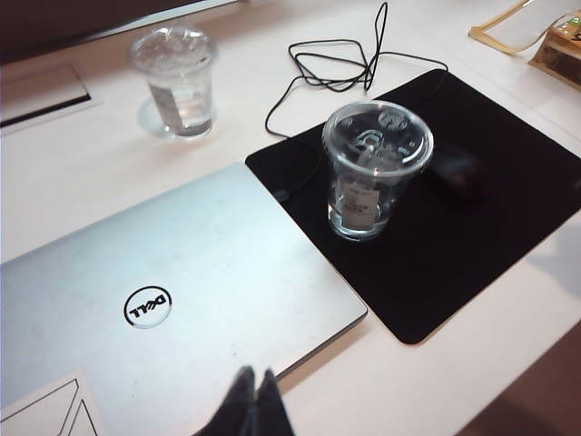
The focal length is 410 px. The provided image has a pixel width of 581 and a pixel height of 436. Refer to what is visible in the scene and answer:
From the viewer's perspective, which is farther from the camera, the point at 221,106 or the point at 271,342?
the point at 221,106

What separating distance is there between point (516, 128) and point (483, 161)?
91 millimetres

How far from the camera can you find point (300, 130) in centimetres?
54.7

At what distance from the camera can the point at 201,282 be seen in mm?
383

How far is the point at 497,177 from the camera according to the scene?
50.8 cm

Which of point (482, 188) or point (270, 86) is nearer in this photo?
point (482, 188)

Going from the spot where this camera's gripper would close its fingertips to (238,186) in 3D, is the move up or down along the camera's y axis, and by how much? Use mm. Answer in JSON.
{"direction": "up", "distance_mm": 74}

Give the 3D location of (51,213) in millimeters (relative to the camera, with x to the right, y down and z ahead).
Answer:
(-266, -6, 446)

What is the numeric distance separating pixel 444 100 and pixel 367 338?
15.00 inches

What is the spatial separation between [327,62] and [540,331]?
46.8cm

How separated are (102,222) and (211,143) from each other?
170mm

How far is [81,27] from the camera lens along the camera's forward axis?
62.1 cm

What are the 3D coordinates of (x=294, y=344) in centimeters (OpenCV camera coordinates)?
(-0.3, 10.8, 35.3)

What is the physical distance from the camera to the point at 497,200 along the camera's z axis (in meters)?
0.485

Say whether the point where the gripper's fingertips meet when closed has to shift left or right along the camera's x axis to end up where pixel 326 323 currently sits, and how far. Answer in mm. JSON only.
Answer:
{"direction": "right", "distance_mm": 34}

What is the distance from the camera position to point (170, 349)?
344 millimetres

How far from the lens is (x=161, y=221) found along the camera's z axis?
42.2 cm

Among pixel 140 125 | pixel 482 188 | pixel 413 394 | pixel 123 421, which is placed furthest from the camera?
pixel 140 125

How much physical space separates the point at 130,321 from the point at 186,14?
0.558 metres

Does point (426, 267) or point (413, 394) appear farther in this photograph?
point (426, 267)

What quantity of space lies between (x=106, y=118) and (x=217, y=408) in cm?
40.2

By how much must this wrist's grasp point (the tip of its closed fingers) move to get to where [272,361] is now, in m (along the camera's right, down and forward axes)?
(-0.012, 0.080, 0.249)

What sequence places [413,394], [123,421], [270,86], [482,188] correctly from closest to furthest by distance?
[123,421], [413,394], [482,188], [270,86]

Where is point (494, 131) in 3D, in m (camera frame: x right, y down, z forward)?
(0.264, -0.118, 0.558)

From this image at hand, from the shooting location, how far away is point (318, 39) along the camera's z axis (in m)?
0.679

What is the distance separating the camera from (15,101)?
21.77 inches

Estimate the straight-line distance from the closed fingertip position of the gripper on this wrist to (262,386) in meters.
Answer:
0.257
